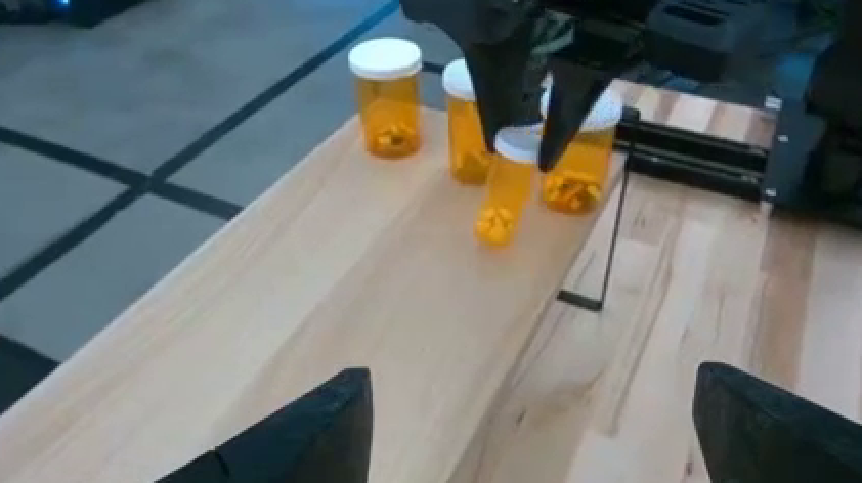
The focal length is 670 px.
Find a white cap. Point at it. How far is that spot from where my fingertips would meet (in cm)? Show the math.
Where the fingertips would meet: at (532, 397), depth ≈ 11.0 cm
White cap: at (385, 60), depth ≈ 40.9 cm
Forward = object depth - fingertip depth = 40.9 - 11.0 = 29.9 cm
Right of the fingertips ≈ -6.3 cm
Down from the fingertips ≈ -15.5 cm
Straight-line distance = √(forward² + right² + down²) = √(29.9² + (-6.3)² + (-15.5)²) = 34.3 cm
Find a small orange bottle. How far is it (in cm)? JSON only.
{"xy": [516, 144], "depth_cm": 32.8}
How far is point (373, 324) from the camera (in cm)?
33.6
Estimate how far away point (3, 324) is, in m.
1.653
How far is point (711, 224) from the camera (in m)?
0.631
